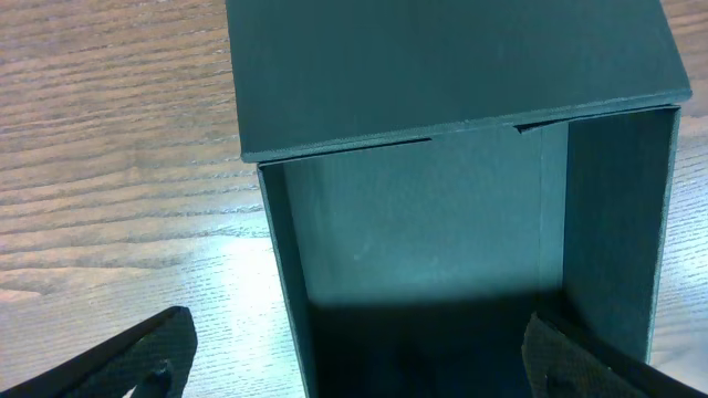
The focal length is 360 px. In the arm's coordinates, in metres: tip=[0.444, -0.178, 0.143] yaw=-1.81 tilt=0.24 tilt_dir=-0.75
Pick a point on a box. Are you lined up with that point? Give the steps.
Box: pixel (458, 123)
Going straight down, the gripper lands at: (329, 194)
Gap right in the picture ≈ 0.051 m
Gap up in the picture ≈ 0.051 m
Picture right, in the arm's axes = (cos(yaw), sin(yaw)) = (cos(-1.81), sin(-1.81)) = (-0.237, -0.972)
Picture up, in the arm's axes = (-sin(yaw), cos(yaw)) = (0.972, -0.237)
Move = gap right × picture right + gap up × picture up = 0.051 × (-0.237, -0.972) + 0.051 × (0.972, -0.237) = (0.037, -0.062) m
Target = tip + move = (0.444, -0.178) + (0.037, -0.062) = (0.481, -0.240) m
Length of the move = √(0.037² + (-0.062)²) = 0.072 m
Lined up (within 0.02 m)? 0.072 ≥ 0.02, so no
